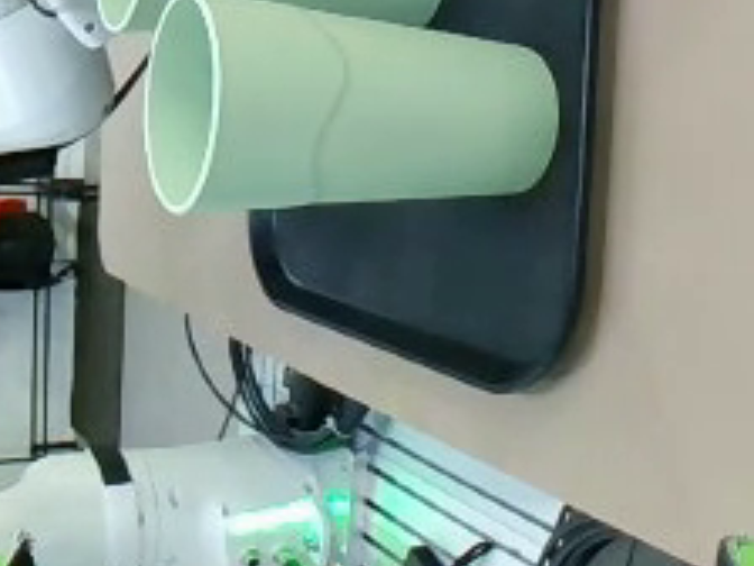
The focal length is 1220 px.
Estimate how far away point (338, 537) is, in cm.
98.1
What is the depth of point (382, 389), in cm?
64.2
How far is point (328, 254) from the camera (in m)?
0.71
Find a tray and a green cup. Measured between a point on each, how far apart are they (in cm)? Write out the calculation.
Tray: at (466, 288), depth ≈ 57.4 cm
Green cup: at (281, 106), depth ≈ 44.1 cm
Offset in the image plane ≈ 10.7 cm
Depth offset = 57.4 - 44.1 = 13.3 cm
Distance = √(offset in the image plane² + depth offset²) = √(10.7² + 13.3²) = 17.1 cm
